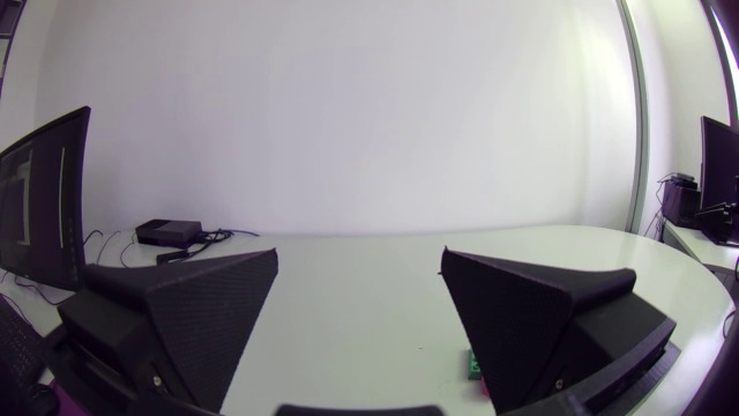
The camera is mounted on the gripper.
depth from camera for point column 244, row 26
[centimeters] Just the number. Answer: 66.7
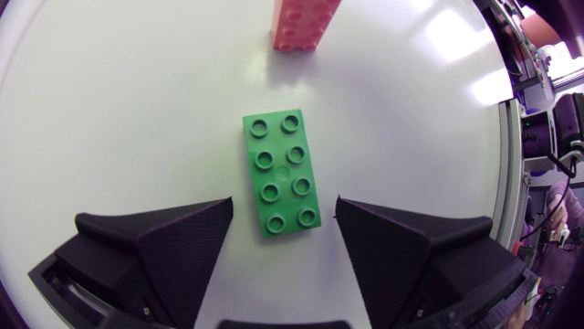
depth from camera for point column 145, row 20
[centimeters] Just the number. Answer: 12.1
